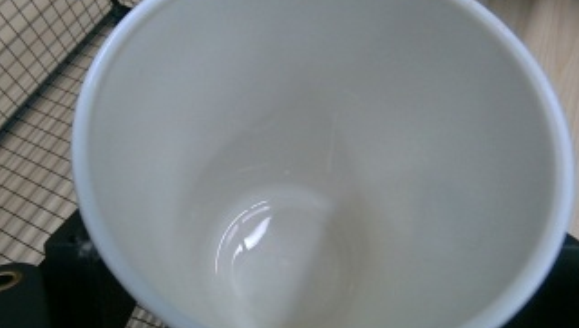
I'm trying to figure out if the surface at <46, 60> or the surface at <482, 77> is closer to the camera. Which?
the surface at <482, 77>

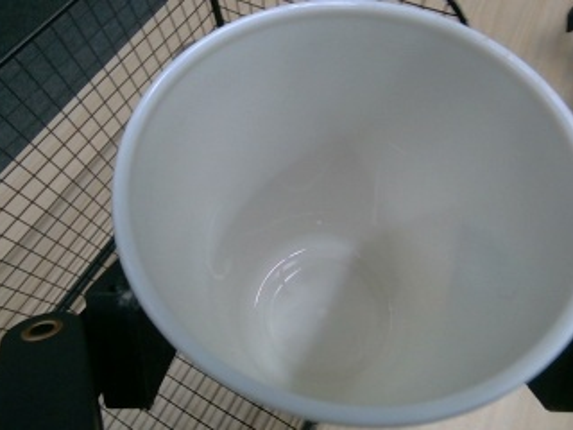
I'm trying to figure out if the surface at <6, 314> or the surface at <333, 76> is closer to the camera. Which?
the surface at <333, 76>

